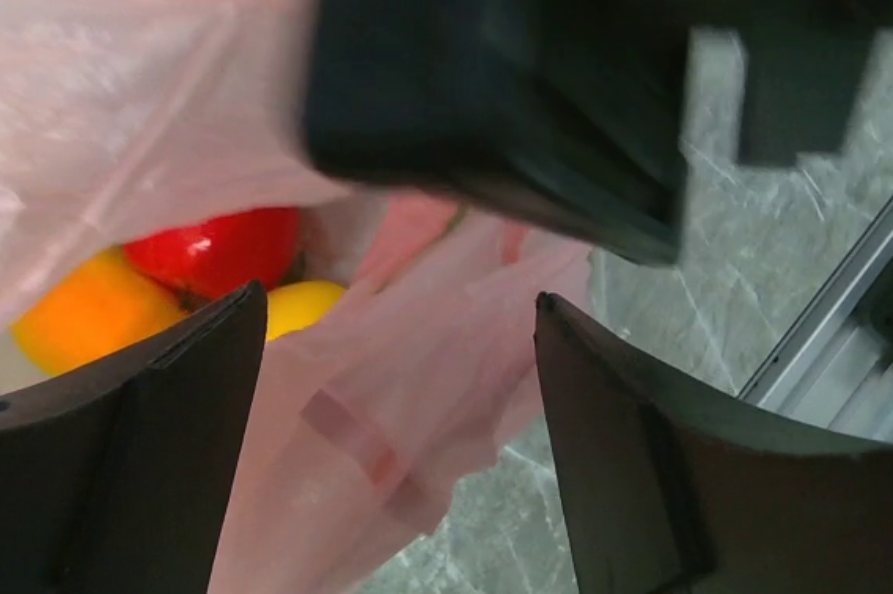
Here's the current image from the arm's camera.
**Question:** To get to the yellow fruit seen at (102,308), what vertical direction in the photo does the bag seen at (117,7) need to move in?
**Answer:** Down

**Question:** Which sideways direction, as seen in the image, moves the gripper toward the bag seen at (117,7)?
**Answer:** Left

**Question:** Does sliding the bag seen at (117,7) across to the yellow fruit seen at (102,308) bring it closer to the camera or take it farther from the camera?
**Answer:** Farther

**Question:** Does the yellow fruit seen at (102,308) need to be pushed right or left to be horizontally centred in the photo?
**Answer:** Right

